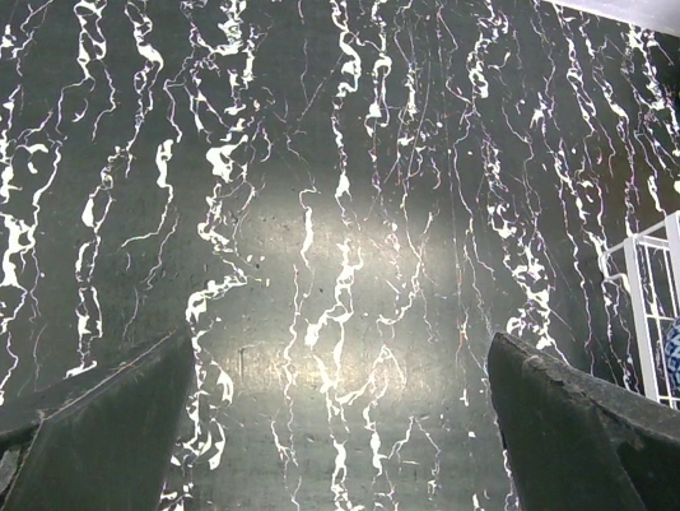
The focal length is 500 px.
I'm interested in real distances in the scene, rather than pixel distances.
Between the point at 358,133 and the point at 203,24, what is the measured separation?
20.6cm

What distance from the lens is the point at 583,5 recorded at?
74.4 cm

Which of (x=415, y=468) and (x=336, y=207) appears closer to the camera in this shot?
(x=415, y=468)

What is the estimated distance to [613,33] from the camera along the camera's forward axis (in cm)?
74.7

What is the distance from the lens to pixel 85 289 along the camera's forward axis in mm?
419

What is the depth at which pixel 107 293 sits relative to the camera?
1.384ft

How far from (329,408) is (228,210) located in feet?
0.68

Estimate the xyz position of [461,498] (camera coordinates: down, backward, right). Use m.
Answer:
(0.219, -0.438, 0.110)

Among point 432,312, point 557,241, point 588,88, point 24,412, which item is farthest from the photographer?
point 588,88

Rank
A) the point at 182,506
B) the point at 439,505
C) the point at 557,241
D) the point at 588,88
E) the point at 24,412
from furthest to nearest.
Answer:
the point at 588,88
the point at 557,241
the point at 439,505
the point at 182,506
the point at 24,412

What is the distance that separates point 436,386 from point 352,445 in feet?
0.33

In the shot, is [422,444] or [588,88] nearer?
[422,444]

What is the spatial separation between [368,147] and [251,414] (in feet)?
1.00

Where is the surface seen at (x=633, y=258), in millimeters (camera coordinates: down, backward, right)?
(3, -531, 317)

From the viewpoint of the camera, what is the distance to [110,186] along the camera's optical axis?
456 mm

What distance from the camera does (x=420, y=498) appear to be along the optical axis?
1.406 feet

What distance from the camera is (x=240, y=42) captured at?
21.87 inches

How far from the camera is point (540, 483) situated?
0.11 metres

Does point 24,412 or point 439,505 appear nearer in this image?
point 24,412

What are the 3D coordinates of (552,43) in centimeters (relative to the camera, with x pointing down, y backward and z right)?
(-29.5, -70.0, 29.7)

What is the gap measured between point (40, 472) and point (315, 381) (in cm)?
38.2

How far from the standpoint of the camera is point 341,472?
1.377 feet
